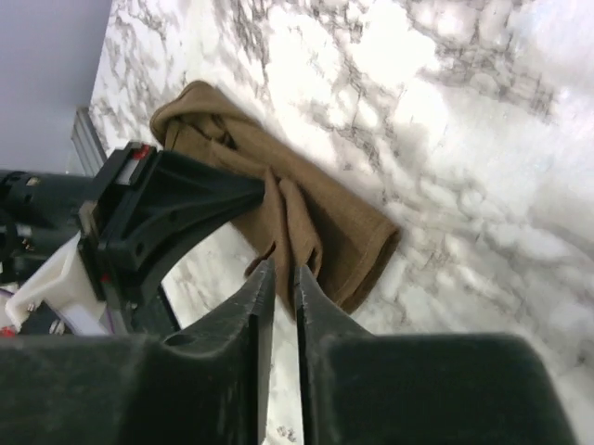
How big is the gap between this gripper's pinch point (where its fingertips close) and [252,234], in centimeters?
15.2

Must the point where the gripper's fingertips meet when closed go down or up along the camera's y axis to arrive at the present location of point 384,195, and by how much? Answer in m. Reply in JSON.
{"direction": "up", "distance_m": 0.038}

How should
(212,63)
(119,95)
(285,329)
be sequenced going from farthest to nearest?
(119,95) → (212,63) → (285,329)

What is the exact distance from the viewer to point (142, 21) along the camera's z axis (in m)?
0.446

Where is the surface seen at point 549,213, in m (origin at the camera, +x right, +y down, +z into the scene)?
(0.113, -0.005, 0.163)

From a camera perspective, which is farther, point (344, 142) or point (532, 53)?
point (344, 142)

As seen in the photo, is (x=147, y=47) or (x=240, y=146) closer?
(x=240, y=146)

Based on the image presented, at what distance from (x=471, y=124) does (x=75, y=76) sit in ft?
2.140

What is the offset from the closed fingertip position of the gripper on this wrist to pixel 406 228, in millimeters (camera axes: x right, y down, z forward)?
(69, -18, 65)

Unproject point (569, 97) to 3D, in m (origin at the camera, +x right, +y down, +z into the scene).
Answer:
(0.117, -0.055, 0.156)

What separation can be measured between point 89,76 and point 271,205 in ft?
1.752

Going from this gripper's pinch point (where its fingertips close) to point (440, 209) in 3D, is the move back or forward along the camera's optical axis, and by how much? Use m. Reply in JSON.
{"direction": "forward", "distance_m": 0.050}

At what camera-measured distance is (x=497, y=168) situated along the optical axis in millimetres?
177

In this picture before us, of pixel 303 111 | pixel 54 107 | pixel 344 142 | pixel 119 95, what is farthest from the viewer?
pixel 54 107

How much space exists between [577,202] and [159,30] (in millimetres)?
441

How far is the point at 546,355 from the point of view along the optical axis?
16.8 centimetres

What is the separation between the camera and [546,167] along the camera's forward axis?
0.163m

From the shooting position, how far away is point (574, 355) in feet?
0.525

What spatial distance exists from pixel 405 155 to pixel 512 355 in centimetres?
19.2

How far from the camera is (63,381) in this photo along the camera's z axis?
0.031 meters

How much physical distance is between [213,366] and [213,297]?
13.14 inches

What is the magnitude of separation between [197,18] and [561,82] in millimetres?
328

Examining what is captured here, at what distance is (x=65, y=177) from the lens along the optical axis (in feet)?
0.749

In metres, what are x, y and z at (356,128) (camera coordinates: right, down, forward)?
(0.037, -0.062, 0.234)

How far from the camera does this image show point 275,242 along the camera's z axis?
26.5 cm

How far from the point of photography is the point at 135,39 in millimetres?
460

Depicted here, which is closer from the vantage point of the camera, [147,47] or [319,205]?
[319,205]
